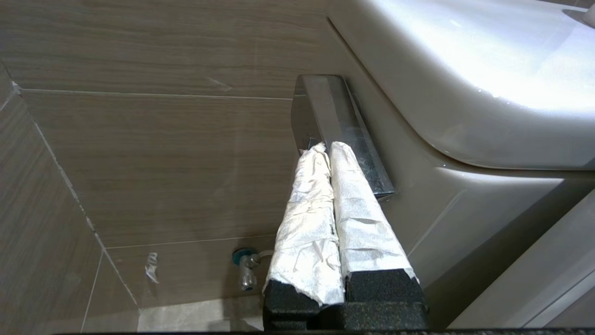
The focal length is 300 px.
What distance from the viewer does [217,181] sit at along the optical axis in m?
0.45

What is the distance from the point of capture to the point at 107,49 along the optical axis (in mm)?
305

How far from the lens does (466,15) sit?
0.16 meters

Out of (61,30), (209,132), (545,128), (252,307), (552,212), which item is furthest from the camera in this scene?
(252,307)

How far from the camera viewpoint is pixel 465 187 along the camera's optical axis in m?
0.12

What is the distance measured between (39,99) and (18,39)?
0.216 ft

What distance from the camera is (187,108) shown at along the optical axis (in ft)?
1.17

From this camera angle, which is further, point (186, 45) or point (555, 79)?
point (186, 45)

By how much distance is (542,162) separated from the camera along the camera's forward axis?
0.11 m

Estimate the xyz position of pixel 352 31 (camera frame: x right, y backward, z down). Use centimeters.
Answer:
(2.9, -16.6, -7.8)

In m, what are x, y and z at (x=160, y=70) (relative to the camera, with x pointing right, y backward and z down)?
(-0.148, -0.323, -0.110)

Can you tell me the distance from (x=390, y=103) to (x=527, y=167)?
0.06m

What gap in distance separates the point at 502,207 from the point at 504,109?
4.7 centimetres

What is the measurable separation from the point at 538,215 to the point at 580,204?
26 mm

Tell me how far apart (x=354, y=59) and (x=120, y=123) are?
31.5 centimetres

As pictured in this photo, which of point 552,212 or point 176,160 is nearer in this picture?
point 552,212

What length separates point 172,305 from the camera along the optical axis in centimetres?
73.4

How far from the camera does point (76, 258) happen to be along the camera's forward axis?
42.9 centimetres

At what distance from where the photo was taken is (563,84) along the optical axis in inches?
4.48

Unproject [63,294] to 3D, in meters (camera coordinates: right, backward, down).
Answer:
(-0.304, -0.388, 0.157)

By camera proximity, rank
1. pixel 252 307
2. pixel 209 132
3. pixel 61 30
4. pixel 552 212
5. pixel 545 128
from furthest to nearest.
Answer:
pixel 252 307, pixel 209 132, pixel 61 30, pixel 552 212, pixel 545 128

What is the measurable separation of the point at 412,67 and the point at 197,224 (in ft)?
1.56
